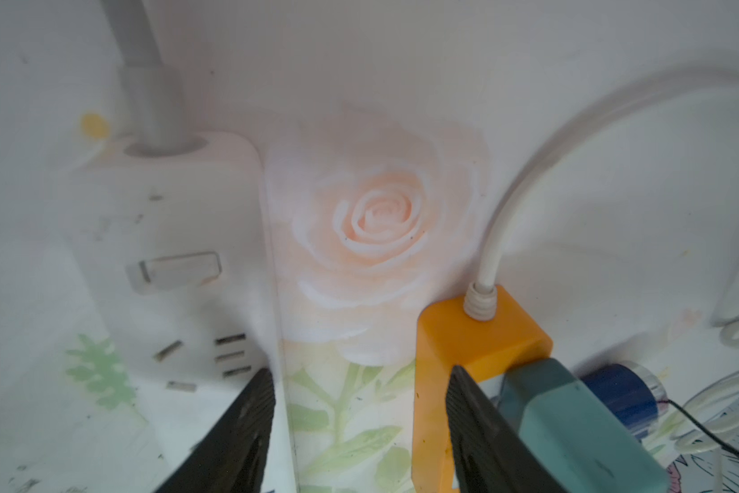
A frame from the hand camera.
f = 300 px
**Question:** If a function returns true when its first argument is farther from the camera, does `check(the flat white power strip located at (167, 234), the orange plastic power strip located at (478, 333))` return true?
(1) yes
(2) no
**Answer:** (2) no

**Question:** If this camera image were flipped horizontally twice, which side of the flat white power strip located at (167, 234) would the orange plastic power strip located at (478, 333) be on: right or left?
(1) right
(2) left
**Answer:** (1) right

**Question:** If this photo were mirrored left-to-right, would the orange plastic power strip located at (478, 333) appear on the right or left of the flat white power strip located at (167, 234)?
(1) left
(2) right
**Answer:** (1) left

